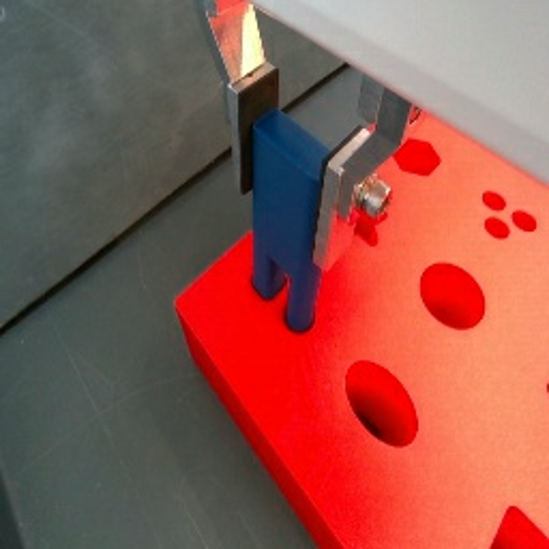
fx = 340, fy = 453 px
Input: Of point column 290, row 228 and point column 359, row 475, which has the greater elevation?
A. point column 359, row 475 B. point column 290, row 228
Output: B
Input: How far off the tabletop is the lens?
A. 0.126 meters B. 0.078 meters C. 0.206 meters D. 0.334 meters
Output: C
